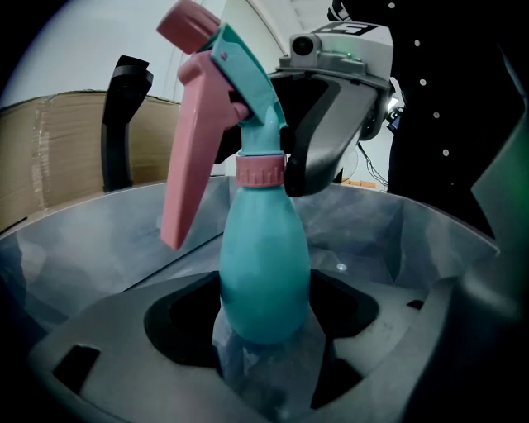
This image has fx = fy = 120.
Tell me the distance between the teal spray bottle at (264, 264) and the ribbed pink collar at (261, 170). No need to be exact. Use a full sentence. The 3D distance between the teal spray bottle at (264, 264) and the ribbed pink collar at (261, 170) comes to 4 centimetres.
Give an estimate of the overall length of the ribbed pink collar at (261, 170). No need to be exact. Use a full sentence. The actual length of the ribbed pink collar at (261, 170) is close to 2 centimetres.
From the camera, how far is the ribbed pink collar at (261, 170)? No need to be exact. Use a full sentence. In this image, the depth of the ribbed pink collar at (261, 170) is roughly 5 centimetres.
